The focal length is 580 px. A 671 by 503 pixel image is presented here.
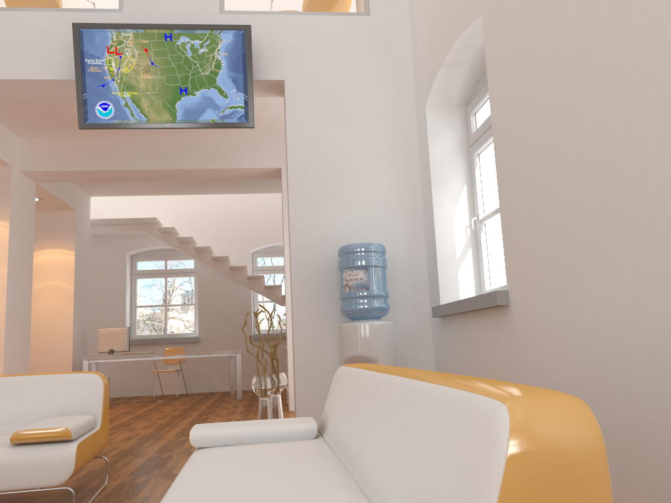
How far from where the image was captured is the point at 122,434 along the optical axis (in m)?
5.53

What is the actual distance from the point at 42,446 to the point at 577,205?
8.62 ft

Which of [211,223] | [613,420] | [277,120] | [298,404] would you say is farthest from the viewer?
[211,223]

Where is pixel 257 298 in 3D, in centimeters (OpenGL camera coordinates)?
(-152, -92, -1129)

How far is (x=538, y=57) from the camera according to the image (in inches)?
107

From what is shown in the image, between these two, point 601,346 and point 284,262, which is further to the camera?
point 284,262

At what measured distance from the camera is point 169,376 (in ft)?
34.7

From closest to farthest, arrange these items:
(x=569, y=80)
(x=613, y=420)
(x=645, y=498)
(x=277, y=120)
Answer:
(x=645, y=498), (x=613, y=420), (x=569, y=80), (x=277, y=120)

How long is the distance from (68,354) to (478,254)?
670 centimetres

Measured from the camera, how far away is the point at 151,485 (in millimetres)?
3328

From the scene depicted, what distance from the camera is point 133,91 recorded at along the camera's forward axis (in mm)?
4652

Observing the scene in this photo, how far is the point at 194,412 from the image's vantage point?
725 centimetres

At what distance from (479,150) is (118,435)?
4.17m

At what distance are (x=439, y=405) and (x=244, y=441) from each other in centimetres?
145

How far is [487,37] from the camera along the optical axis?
334cm

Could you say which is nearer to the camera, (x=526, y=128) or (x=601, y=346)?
(x=601, y=346)

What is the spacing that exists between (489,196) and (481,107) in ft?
2.27

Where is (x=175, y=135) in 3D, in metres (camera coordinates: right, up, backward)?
(-1.98, 1.43, -7.19)

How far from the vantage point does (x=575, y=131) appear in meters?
2.41

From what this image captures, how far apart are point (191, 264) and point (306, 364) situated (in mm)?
8988

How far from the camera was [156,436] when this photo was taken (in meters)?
5.29

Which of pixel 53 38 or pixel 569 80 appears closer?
pixel 569 80

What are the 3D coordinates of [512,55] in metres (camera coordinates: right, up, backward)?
(0.92, 1.02, -3.01)
